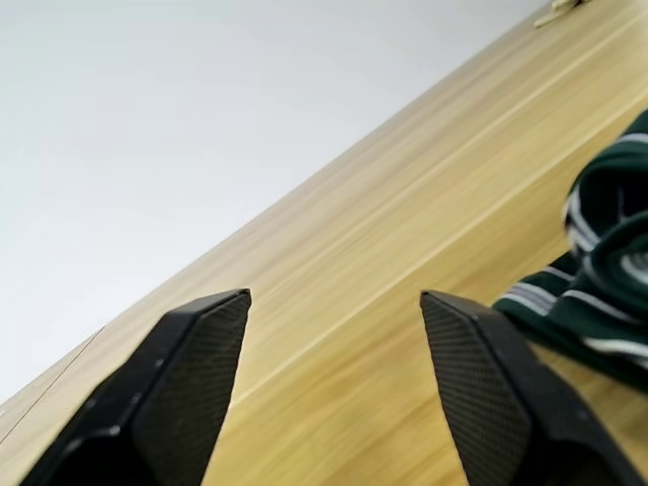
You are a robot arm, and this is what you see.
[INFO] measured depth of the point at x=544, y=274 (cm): 12.5
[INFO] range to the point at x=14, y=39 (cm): 40.9
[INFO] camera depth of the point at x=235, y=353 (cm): 9.0
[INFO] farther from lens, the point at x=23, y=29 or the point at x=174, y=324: point at x=23, y=29
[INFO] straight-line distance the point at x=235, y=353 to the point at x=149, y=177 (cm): 53.9
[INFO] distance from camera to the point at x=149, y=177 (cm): 52.1
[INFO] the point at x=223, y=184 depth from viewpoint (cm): 55.9
